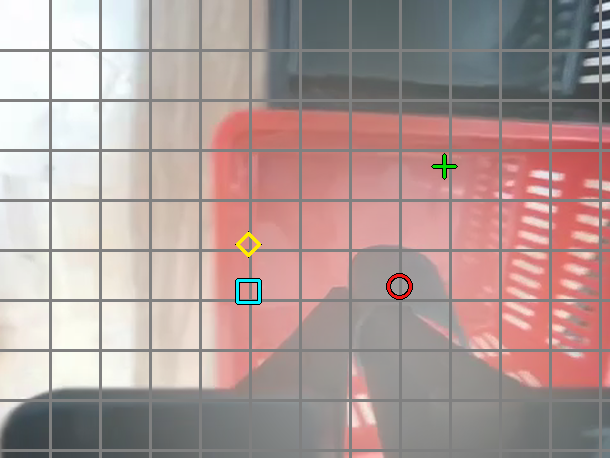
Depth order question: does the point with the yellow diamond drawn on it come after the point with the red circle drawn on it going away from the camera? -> Yep
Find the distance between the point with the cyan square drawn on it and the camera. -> It's 167 millimeters away.
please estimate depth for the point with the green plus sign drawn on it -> Roughly 176 millimeters from the viewpoint.
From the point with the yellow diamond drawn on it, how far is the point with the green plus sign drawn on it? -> Around 90 millimeters, point to point.
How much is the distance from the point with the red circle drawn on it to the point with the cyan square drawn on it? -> That's roughly 82 millimeters.
